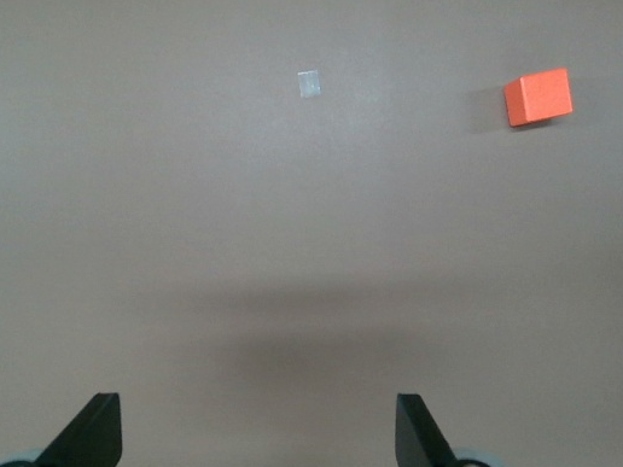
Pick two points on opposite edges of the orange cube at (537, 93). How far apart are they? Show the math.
True span ≈ 4.8 cm
Opposite edges: (534, 74), (543, 118)
Span in pixels = √((543 - 534)² + (118 - 74)²) = 45 px
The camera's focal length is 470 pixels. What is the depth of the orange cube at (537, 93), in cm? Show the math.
Depth = focal length × true span / span in pixels = 470 × 4.8 / 45 = 50.1 cm
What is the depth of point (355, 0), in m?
0.54
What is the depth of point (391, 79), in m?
0.55
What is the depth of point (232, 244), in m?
0.58
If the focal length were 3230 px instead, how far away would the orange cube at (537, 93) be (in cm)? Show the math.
Depth = focal length × true span / span in pixels = 3230 × 4.8 / 45 = 344.5 cm
